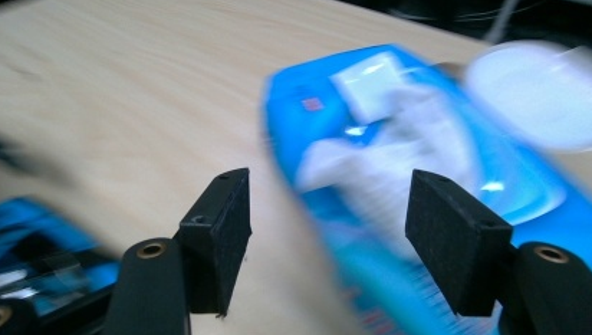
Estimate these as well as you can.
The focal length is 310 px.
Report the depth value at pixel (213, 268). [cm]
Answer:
6.8
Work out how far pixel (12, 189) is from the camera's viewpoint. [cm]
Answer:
23.8
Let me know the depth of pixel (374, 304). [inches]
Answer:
5.6
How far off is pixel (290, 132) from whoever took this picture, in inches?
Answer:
7.8
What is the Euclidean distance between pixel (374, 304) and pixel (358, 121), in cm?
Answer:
10.4
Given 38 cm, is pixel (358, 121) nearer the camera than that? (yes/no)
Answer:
yes
